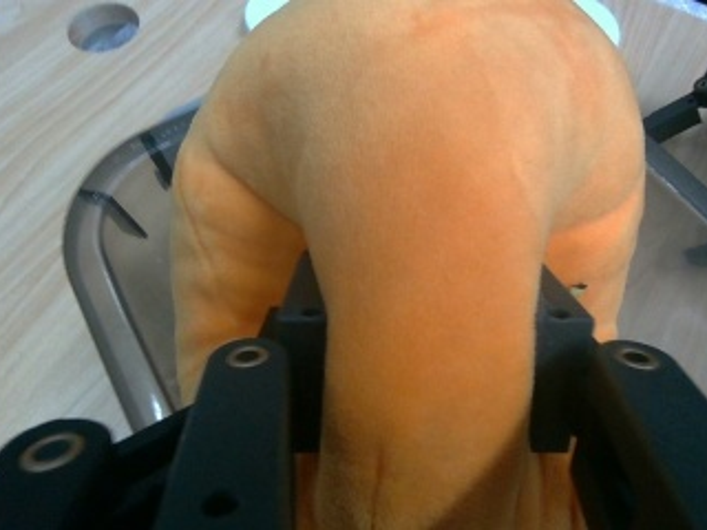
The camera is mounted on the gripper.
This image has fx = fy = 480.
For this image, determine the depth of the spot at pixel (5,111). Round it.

about 32 centimeters

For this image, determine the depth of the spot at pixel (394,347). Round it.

about 7 centimeters

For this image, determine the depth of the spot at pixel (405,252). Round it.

about 7 centimeters

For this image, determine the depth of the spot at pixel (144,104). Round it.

about 32 centimeters

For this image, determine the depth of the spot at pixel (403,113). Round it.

about 7 centimeters

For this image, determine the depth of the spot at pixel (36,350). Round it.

about 25 centimeters

